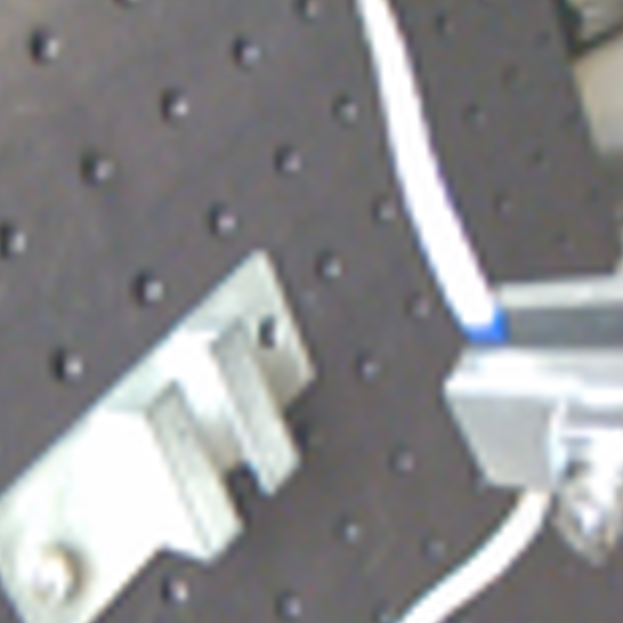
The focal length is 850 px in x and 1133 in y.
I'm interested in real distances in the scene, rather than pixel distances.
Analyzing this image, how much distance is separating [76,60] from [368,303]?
3.83 inches

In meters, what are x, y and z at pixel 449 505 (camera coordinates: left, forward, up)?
(-0.043, 0.259, -0.045)

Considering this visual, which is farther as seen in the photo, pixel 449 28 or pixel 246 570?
pixel 449 28

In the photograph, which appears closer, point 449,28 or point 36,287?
point 36,287

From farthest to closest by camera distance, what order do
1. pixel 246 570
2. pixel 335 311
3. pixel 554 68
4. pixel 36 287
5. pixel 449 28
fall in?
pixel 554 68 > pixel 449 28 > pixel 335 311 > pixel 246 570 > pixel 36 287

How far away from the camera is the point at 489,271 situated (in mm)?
275

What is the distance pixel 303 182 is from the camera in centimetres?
23.0

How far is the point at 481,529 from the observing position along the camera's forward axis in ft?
0.88

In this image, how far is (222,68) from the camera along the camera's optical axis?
0.21 m

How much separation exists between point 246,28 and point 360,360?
0.08 m

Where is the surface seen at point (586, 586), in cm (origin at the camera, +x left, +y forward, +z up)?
(-10.4, 30.4, -7.7)

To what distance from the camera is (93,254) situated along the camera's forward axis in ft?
0.63

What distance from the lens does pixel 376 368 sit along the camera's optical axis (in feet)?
0.80

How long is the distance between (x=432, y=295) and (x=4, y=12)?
140 mm

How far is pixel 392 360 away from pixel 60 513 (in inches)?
4.15

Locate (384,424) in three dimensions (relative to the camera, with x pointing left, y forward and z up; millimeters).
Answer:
(-21, 244, -25)

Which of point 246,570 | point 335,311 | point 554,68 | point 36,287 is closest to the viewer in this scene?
point 36,287

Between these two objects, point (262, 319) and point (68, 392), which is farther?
point (262, 319)

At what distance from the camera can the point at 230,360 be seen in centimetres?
18.4

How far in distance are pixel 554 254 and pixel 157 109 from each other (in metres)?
0.16

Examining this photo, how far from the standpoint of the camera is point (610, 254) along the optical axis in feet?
1.05

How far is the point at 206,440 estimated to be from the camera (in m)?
0.20

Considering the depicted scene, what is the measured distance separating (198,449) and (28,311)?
4.6 centimetres
